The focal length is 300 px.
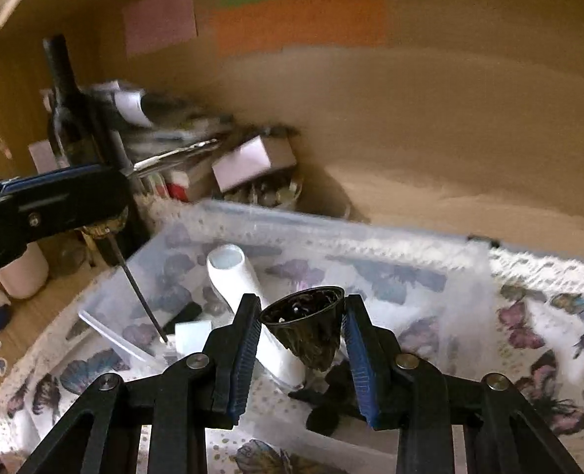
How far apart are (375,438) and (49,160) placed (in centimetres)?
50.0

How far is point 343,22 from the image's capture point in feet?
0.836

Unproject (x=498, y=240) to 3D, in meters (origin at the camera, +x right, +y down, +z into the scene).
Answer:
(0.234, 0.006, 0.288)

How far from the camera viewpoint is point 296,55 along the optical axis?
29.7 cm

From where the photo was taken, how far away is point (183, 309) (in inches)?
10.47

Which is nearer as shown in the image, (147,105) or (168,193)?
(147,105)

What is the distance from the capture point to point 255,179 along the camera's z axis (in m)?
0.337

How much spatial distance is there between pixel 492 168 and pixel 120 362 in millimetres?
420

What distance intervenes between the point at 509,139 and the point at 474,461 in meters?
0.316

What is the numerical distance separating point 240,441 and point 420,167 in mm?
318

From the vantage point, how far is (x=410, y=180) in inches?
13.02

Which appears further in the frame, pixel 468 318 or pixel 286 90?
pixel 286 90

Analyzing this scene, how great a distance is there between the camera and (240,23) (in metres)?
0.293

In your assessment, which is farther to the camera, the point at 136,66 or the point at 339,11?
the point at 136,66

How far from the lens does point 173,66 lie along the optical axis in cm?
36.0

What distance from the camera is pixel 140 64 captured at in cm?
37.4

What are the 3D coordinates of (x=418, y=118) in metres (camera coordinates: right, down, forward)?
(0.134, -0.126, 0.286)
